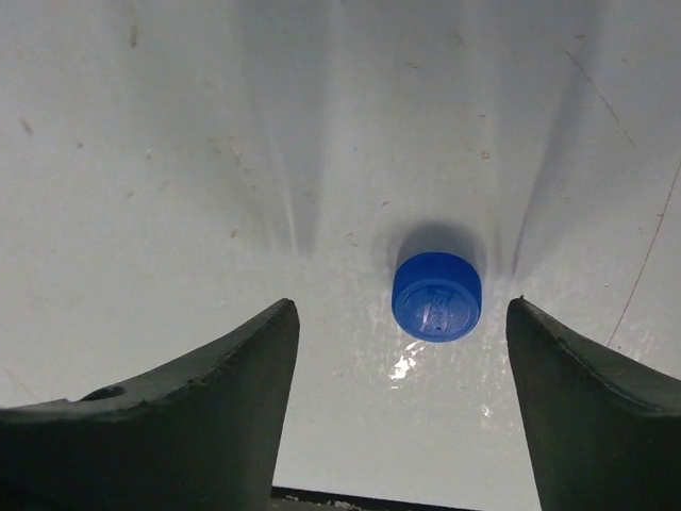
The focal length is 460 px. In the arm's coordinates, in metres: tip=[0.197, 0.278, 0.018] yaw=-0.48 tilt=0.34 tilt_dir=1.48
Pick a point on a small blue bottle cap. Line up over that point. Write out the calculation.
Small blue bottle cap: pixel (435, 300)
Going straight down, the gripper lands at: (401, 310)
Offset right in the picture ~ 0.011 m
Offset up in the picture ~ 0.005 m
Picture right, in the arm's axes = (cos(yaw), sin(yaw)) = (cos(-0.48), sin(-0.48)) = (0.887, -0.462)
Picture up, in the arm's axes = (-sin(yaw), cos(yaw)) = (0.462, 0.887)
Move = offset right * picture right + offset up * picture up = 0.011 * (0.887, -0.462) + 0.005 * (0.462, 0.887) = (0.012, -0.001) m
Target = tip + move = (0.197, 0.278) + (0.012, -0.001) = (0.209, 0.277) m
Distance to move = sqrt(0.012**2 + (-0.001)**2) = 0.012 m
Lined up before moving (within 0.02 m)? 0.012 < 0.02, so yes
